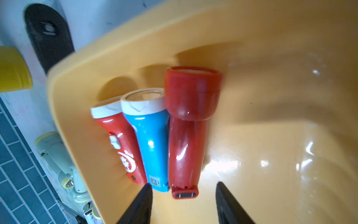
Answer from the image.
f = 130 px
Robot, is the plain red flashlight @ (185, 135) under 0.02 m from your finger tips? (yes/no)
no

